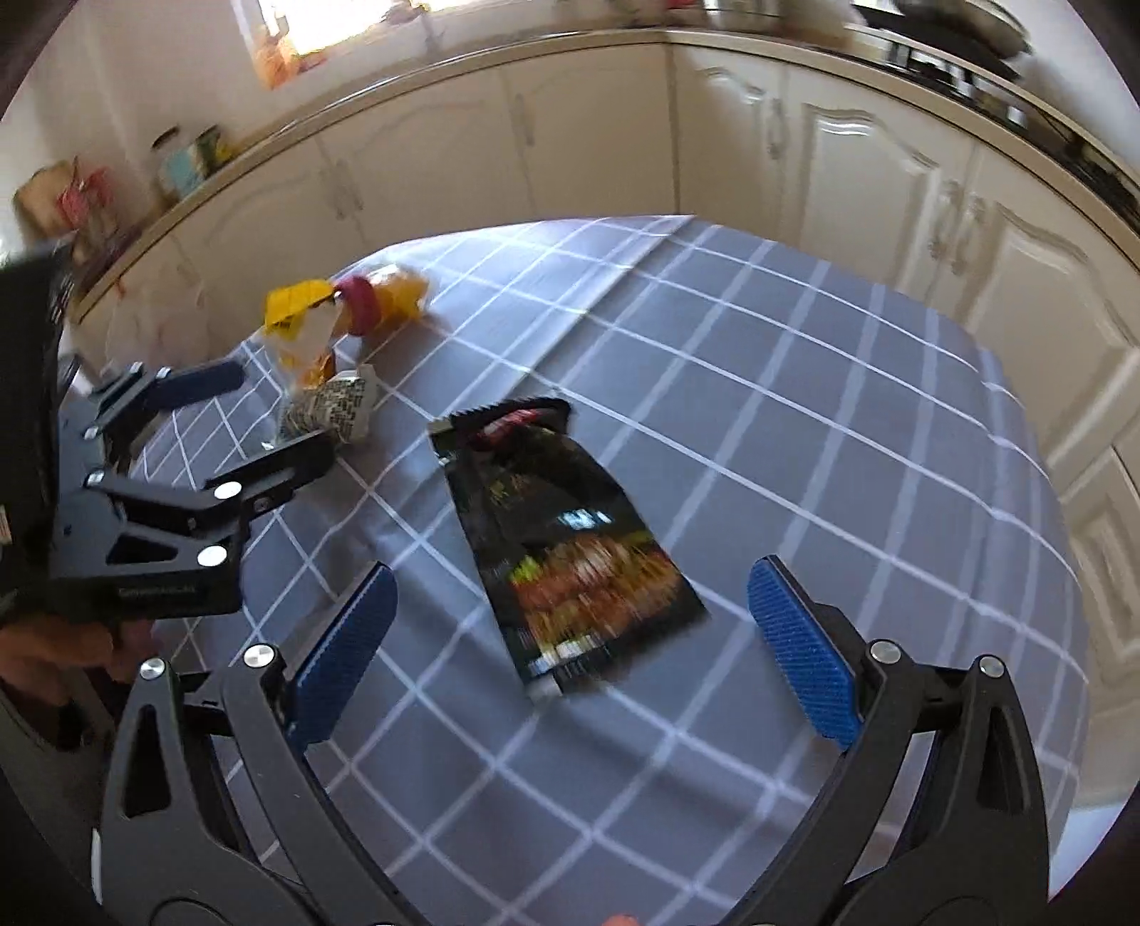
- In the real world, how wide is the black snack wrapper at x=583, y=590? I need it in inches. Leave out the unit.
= 2.0
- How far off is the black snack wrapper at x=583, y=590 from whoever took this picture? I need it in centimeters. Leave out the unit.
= 12.0
